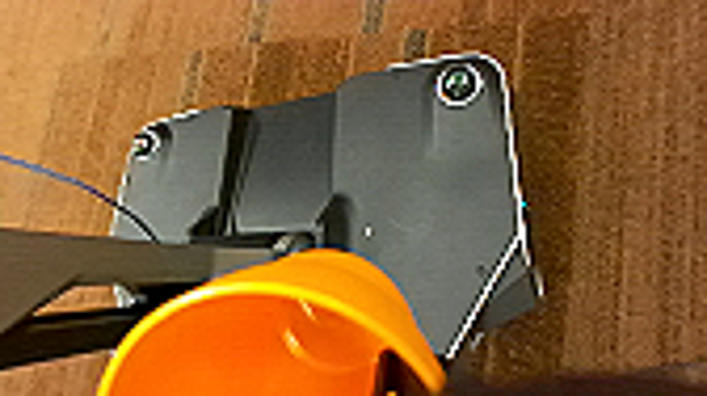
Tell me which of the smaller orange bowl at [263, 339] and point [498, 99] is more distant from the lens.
Point [498, 99]
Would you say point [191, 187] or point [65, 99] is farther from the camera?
Point [65, 99]
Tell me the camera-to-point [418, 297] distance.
43.6 centimeters
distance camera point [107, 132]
111.8 centimeters
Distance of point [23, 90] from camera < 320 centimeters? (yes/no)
Yes
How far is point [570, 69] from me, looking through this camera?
68.4 centimeters
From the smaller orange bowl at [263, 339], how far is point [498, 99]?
40.8 centimeters
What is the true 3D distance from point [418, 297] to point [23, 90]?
159.4 centimeters
